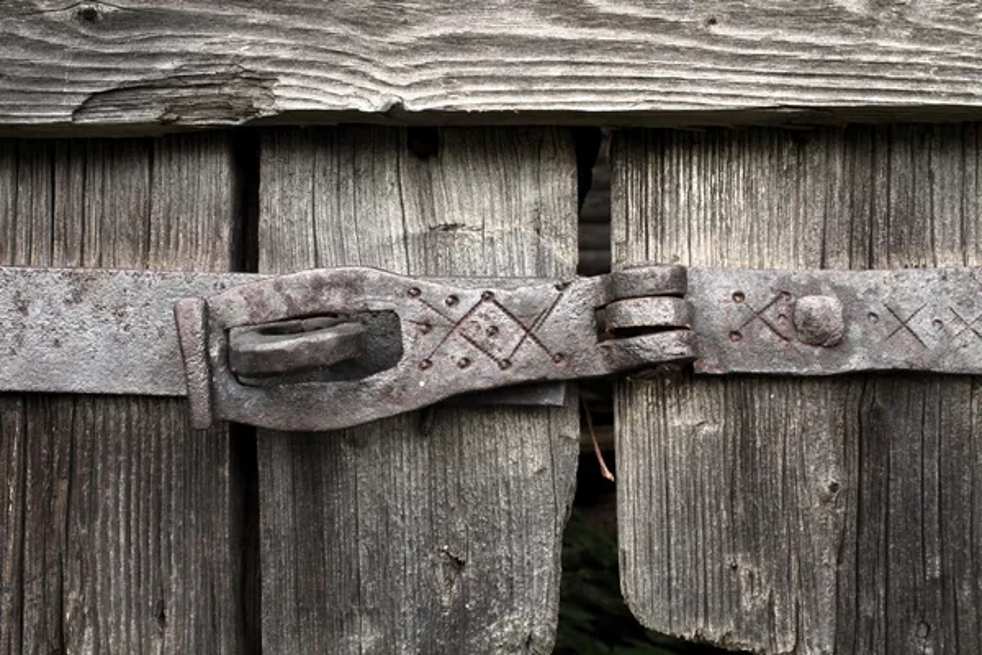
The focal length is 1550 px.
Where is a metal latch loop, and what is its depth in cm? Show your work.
Position in the image: (431, 341)
Edge pixels: (185, 361), (686, 316)
Apparent size = sqrt((686 - 185)^2 + (361 - 316)^2) = 503 px
Actual size ≈ 19.5 cm
Distance from the camera = focal length * actual size / apparent size = 1550 * 19.5 / 503 = 60.1 cm
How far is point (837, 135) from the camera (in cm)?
62.6
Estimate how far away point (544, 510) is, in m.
0.625
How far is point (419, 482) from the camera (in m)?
0.624
